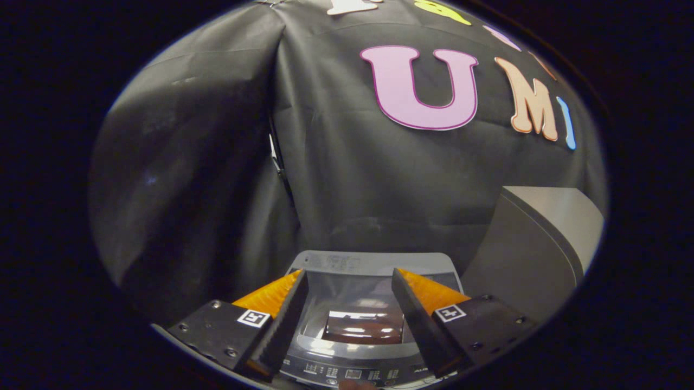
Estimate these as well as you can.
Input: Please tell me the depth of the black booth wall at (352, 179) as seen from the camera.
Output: The depth is 0.309 m.
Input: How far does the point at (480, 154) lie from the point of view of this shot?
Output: Roughly 0.244 m from the viewpoint.
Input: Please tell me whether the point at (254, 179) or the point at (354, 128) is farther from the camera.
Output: I think the point at (254, 179).
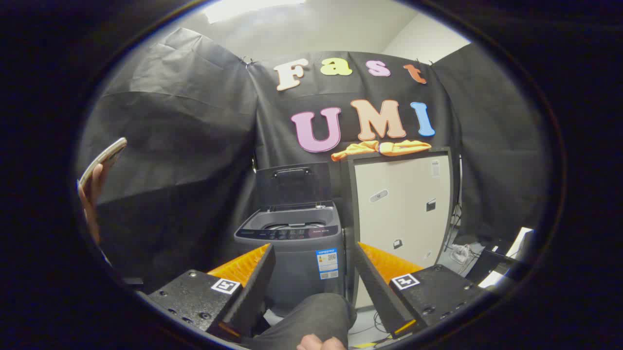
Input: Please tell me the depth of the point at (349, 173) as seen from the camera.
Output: The depth is 0.388 m.
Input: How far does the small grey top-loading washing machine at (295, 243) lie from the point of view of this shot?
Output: Roughly 0.436 m from the viewpoint.
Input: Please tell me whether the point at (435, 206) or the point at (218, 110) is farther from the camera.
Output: I think the point at (218, 110).
